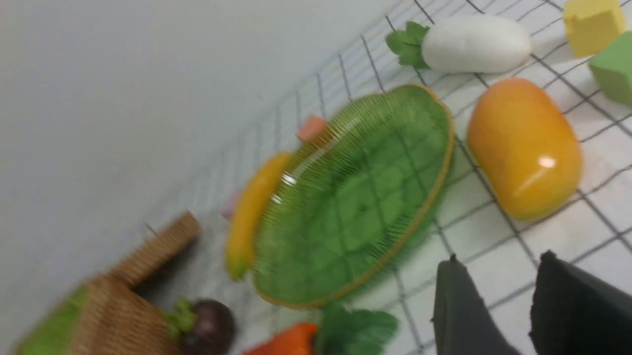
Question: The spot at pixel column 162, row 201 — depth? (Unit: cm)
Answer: 94.0 cm.

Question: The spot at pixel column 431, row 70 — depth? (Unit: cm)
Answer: 51.3 cm.

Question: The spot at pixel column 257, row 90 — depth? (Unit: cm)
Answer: 79.8 cm.

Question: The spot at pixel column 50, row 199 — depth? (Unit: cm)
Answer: 92.6 cm.

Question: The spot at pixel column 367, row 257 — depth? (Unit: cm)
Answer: 39.8 cm.

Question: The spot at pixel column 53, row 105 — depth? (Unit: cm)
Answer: 79.6 cm.

